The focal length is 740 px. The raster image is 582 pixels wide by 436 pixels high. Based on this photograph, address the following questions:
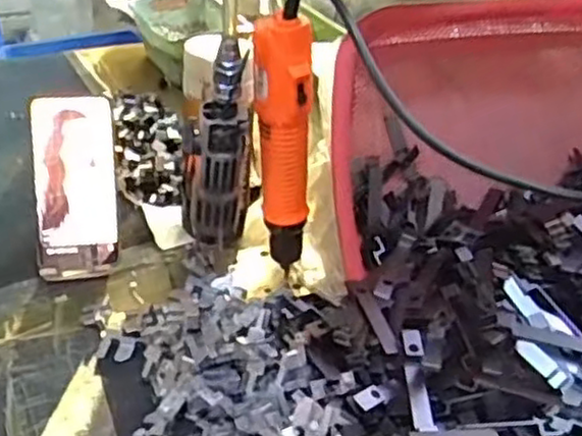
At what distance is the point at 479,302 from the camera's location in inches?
24.20

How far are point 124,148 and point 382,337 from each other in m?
0.45

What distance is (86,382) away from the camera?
0.61 m

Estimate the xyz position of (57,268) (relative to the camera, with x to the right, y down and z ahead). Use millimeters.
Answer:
(-222, 48, 701)

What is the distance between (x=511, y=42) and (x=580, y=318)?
32.1 centimetres

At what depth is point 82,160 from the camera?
27.54 inches

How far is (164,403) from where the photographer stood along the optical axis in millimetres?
562

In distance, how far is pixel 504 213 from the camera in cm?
73.2

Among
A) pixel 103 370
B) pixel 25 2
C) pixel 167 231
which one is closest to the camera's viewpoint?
pixel 103 370

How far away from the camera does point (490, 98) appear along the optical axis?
0.83 metres

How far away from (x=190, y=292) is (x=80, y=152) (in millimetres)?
175

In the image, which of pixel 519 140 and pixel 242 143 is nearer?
pixel 242 143

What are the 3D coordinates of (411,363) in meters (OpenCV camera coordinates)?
(0.093, 0.112, 0.569)

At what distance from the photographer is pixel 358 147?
75.0 centimetres

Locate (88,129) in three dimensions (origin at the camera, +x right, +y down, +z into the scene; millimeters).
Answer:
(-192, -83, 697)

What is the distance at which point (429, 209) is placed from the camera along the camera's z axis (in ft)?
2.44

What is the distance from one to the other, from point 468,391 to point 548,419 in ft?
0.20

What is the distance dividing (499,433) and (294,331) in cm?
17.7

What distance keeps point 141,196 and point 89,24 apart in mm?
2140

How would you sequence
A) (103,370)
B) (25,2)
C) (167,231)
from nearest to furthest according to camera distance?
(103,370)
(167,231)
(25,2)

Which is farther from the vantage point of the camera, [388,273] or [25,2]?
[25,2]

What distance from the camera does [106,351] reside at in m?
0.64

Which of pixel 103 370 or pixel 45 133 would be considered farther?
pixel 45 133
